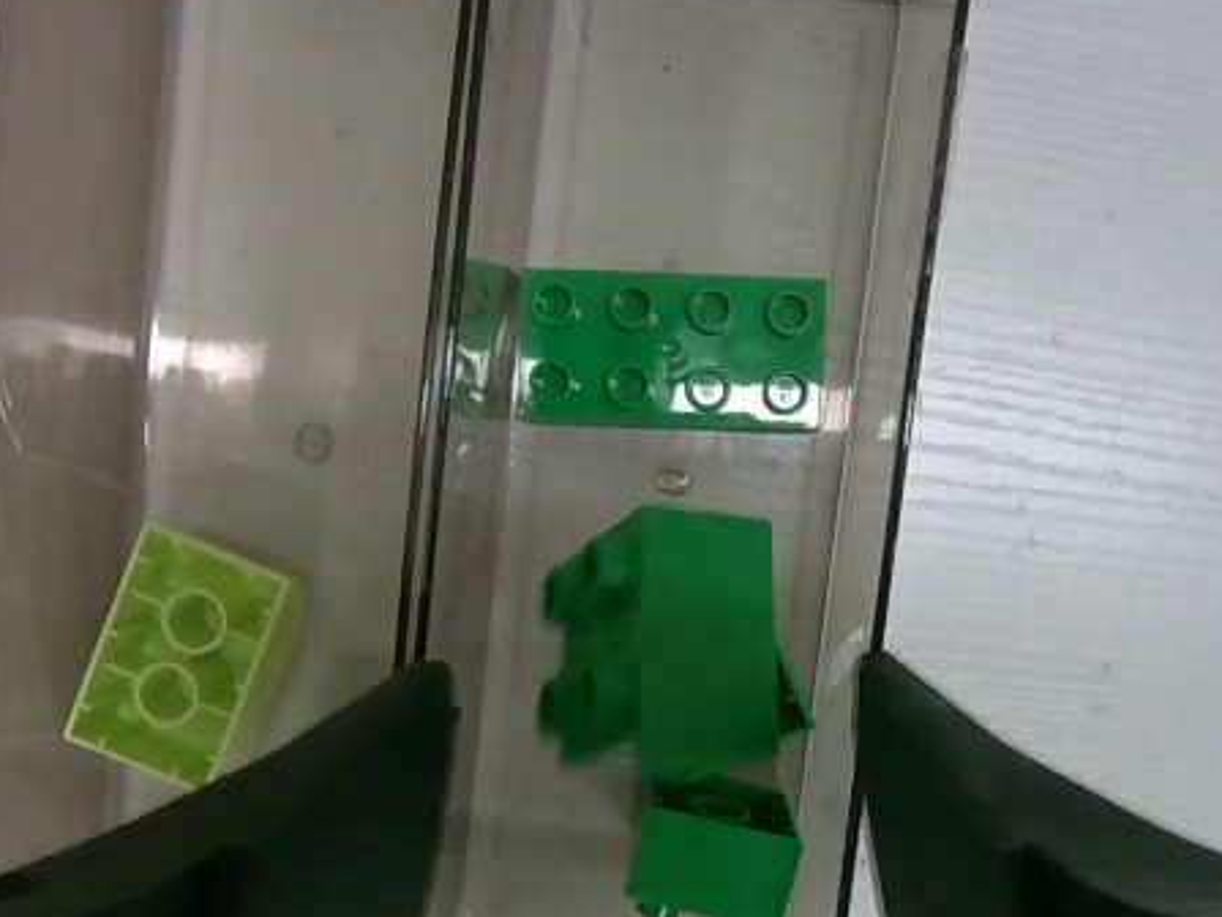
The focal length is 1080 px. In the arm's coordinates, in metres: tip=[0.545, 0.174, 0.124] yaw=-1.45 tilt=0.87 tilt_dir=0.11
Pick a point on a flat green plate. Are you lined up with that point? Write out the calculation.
Flat green plate: at (672, 347)
Going straight down, the gripper lands at: (664, 625)
Gap right in the image ≈ 0.003 m
Gap up in the image ≈ 0.058 m
Image right, in the arm's axes = (cos(yaw), sin(yaw)) = (cos(-1.45), sin(-1.45)) = (0.121, -0.993)
Image up, in the arm's axes = (-sin(yaw), cos(yaw)) = (0.993, 0.121)
Move = gap right · image right + gap up · image up = 0.003 · (0.121, -0.993) + 0.058 · (0.993, 0.121) = (0.058, 0.004) m
Goal = tip + move = (0.545, 0.174) + (0.058, 0.004) = (0.603, 0.178) m
Length of the move = √(0.058² + 0.004²) = 0.058 m
Lined up (within 0.02 m)? 0.058 ≥ 0.02, so no
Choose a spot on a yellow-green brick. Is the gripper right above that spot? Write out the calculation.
Yellow-green brick: at (181, 650)
Going straight down, the gripper lands at: (664, 625)
Gap right in the image ≈ -0.096 m
Gap up in the image ≈ -0.001 m
Image right, in the arm's axes = (cos(yaw), sin(yaw)) = (cos(-1.45), sin(-1.45)) = (0.121, -0.993)
Image up, in the arm's axes = (-sin(yaw), cos(yaw)) = (0.993, 0.121)
Move = gap right · image right + gap up · image up = -0.096 · (0.121, -0.993) + (-0.001) · (0.993, 0.121) = (-0.013, 0.095) m
Goal = tip + move = (0.545, 0.174) + (-0.013, 0.095) = (0.532, 0.269) m
Length of the move = √((-0.013)² + 0.095²) = 0.096 m
Lined up (within 0.02 m)? 0.096 ≥ 0.02, so no
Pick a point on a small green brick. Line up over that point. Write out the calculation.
Small green brick: at (718, 861)
Going straight down, the gripper lands at: (664, 625)
Gap right in the image ≈ 0.011 m
Gap up in the image ≈ -0.044 m
Image right, in the arm's axes = (cos(yaw), sin(yaw)) = (cos(-1.45), sin(-1.45)) = (0.121, -0.993)
Image up, in the arm's axes = (-sin(yaw), cos(yaw)) = (0.993, 0.121)
Move = gap right · image right + gap up · image up = 0.011 · (0.121, -0.993) + (-0.044) · (0.993, 0.121) = (-0.042, -0.016) m
Goal = tip + move = (0.545, 0.174) + (-0.042, -0.016) = (0.503, 0.158) m
Length of the move = √((-0.042)² + (-0.016)²) = 0.045 m
Already lined up (within 0.02 m)? 0.045 ≥ 0.02, so no
